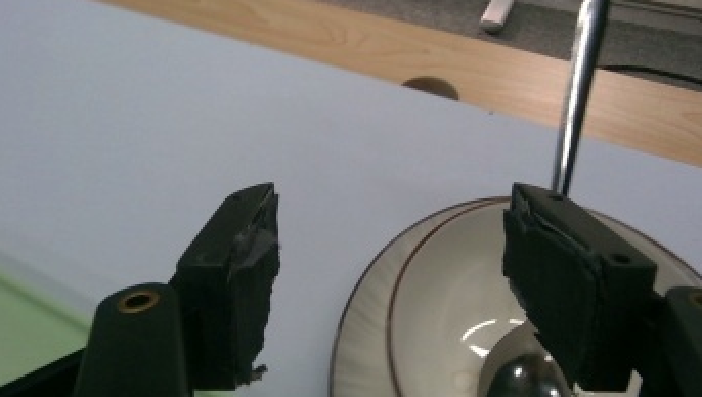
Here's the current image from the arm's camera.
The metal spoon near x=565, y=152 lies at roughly 175 millimetres from the camera.
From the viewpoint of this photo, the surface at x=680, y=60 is 1312 millimetres away.
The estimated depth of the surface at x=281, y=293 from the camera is 243 millimetres.
